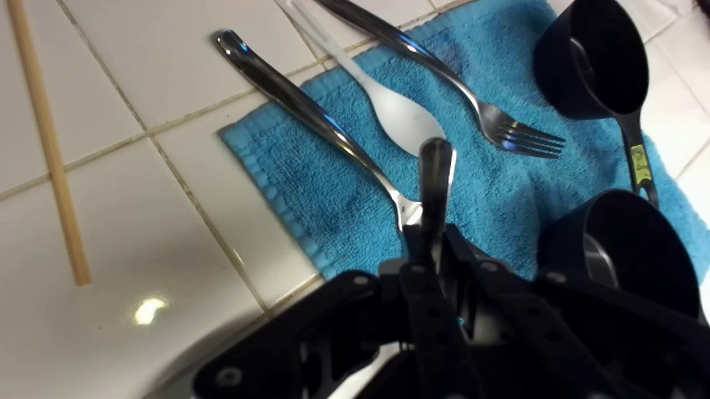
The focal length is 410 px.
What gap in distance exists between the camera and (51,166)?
0.192 m

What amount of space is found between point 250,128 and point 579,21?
269 millimetres

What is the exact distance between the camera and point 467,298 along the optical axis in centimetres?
13.8

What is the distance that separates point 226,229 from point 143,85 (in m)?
0.089

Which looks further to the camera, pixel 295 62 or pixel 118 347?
pixel 295 62

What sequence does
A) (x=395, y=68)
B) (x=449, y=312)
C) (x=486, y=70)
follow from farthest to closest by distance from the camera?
(x=486, y=70) > (x=395, y=68) > (x=449, y=312)

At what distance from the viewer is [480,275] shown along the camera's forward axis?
0.411 ft

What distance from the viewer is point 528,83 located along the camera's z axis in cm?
31.9

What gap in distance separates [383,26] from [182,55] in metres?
0.128

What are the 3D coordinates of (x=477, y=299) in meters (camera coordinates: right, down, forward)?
(0.037, 0.031, 0.128)

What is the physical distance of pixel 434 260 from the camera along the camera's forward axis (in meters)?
0.155

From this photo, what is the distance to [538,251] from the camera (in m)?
0.268

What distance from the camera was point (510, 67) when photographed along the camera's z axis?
12.39 inches

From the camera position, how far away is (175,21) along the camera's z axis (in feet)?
0.759

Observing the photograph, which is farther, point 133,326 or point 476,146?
point 476,146

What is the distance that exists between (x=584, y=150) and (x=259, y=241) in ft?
0.839

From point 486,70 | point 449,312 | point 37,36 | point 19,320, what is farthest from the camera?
point 486,70

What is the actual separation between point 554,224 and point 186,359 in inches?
9.08

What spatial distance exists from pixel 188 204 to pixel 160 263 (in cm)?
3.2

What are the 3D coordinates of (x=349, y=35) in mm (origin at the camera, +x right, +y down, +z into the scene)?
(-6, -111, 270)

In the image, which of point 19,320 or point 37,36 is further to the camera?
point 37,36

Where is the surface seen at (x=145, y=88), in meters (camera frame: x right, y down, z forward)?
(-0.113, -0.060, 0.216)

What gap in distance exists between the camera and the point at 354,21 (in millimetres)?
268
